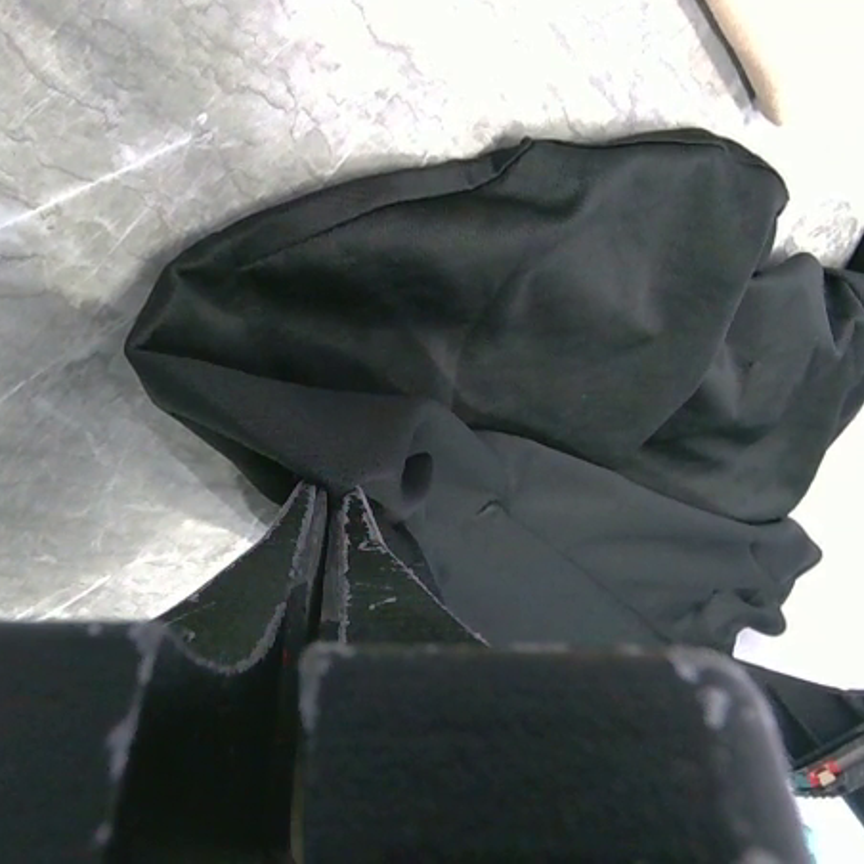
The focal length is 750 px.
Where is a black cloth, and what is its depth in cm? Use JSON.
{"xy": [551, 346], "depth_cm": 27.4}
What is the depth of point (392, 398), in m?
0.251
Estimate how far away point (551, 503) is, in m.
0.322
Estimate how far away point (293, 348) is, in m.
0.219
